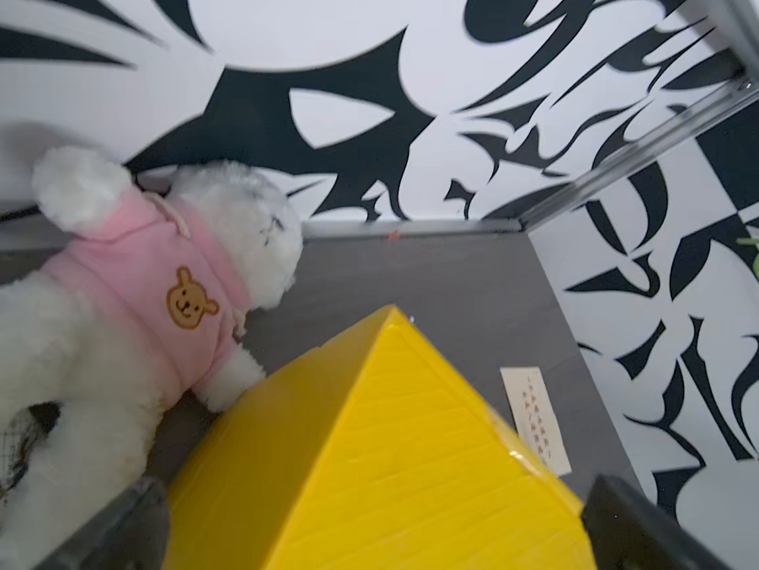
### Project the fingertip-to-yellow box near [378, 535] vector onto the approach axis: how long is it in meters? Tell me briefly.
Roughly 0.048 meters ahead of the tips.

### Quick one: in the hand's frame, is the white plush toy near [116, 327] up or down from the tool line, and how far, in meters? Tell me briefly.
Move 0.073 meters down.

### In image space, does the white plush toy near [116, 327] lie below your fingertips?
No.

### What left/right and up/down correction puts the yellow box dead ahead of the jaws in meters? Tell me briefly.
Jog 0.003 meters right and 0.085 meters down.

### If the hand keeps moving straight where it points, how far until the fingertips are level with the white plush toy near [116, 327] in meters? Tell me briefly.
Around 0.162 meters to go.

